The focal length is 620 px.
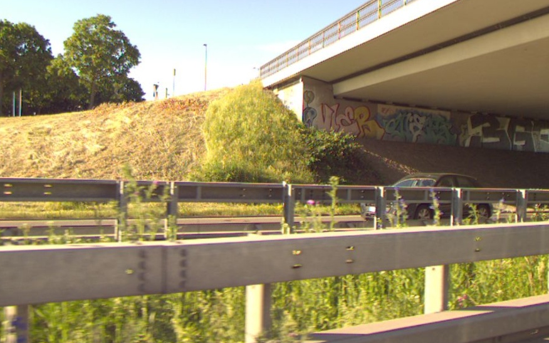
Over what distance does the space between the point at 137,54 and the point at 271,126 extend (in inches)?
1554

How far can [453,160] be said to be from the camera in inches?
1589

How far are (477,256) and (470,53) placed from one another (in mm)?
20970

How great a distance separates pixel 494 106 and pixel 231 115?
852 inches

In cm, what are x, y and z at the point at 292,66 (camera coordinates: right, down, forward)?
(92, -555, 3467)

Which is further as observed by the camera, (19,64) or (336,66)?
(19,64)

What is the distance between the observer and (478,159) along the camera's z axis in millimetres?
42372

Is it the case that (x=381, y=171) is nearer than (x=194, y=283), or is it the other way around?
(x=194, y=283)

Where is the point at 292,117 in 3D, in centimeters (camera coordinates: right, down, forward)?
(92, -297, 3614)

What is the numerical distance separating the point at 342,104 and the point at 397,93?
10.7 ft

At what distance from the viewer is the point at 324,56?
30.0 metres

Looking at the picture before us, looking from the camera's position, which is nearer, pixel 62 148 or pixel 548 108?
pixel 62 148

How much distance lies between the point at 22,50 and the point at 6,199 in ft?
225

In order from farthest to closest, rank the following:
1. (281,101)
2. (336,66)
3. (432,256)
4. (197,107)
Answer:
1. (281,101)
2. (197,107)
3. (336,66)
4. (432,256)

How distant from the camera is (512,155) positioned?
1810 inches

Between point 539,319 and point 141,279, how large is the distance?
2.41 metres

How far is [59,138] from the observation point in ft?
93.5

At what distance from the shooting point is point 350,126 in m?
38.4

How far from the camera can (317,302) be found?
4487mm

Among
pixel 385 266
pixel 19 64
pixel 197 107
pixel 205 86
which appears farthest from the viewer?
pixel 19 64

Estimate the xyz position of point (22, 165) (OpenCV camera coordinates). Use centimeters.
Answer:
(-1043, -25, 2446)

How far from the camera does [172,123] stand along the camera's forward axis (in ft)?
104

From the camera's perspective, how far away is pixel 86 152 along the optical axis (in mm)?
26855
